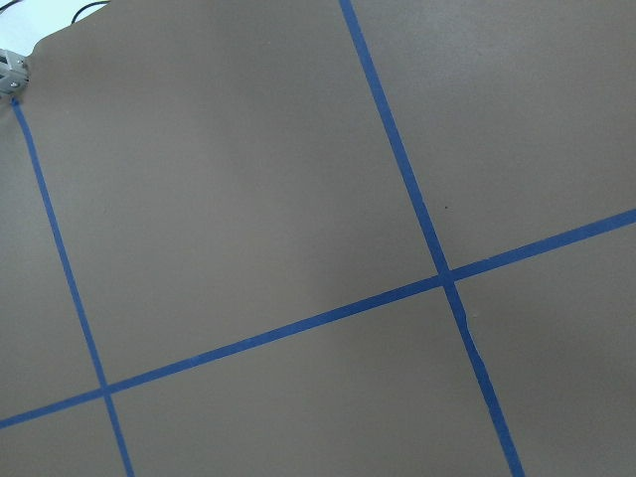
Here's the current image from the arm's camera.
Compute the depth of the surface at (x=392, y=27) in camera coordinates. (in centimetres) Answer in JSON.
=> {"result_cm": 40.8}
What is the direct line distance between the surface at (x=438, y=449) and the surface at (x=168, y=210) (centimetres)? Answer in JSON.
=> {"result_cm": 35.1}
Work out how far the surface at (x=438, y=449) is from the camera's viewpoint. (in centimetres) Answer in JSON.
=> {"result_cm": 40.0}
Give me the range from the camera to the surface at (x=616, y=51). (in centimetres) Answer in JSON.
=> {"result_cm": 35.3}
